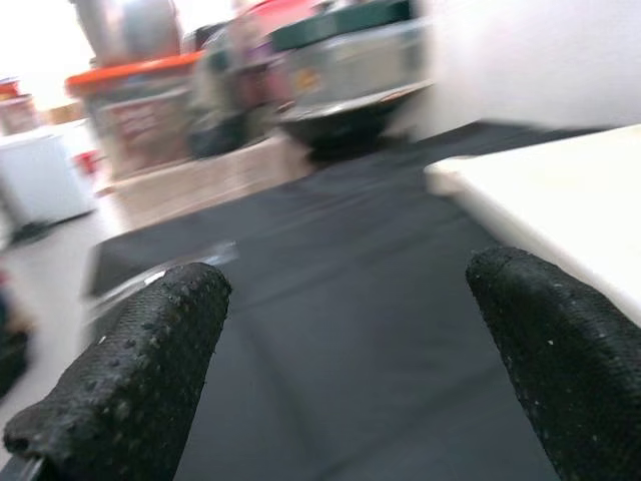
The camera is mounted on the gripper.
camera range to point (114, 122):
101 centimetres
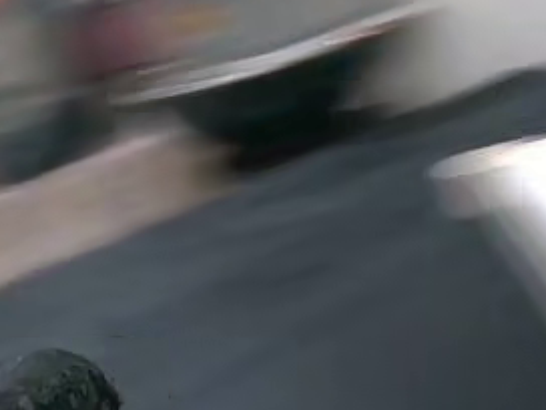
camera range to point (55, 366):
9 centimetres
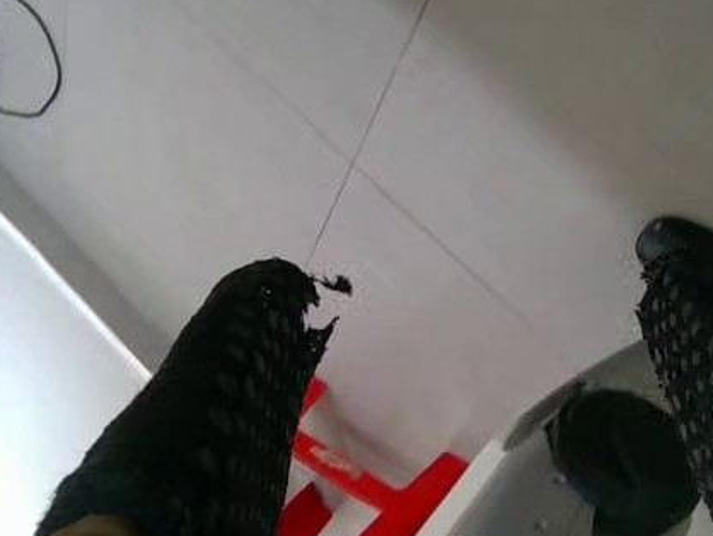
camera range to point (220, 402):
7 centimetres
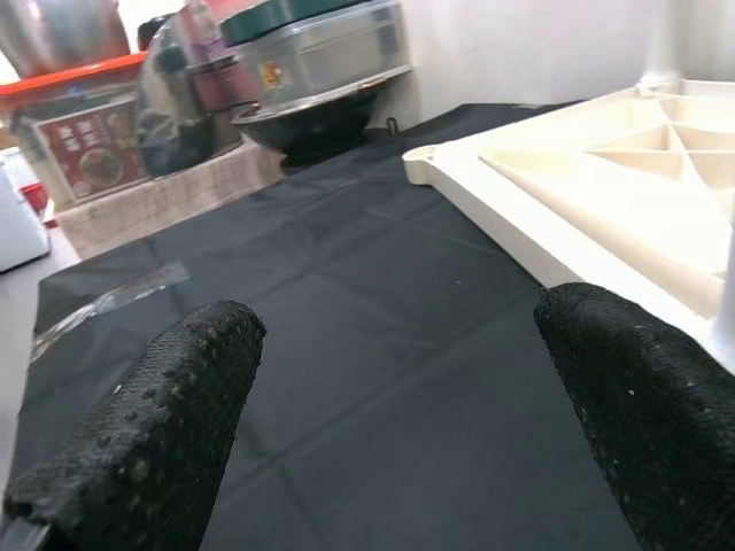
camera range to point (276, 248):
50 centimetres
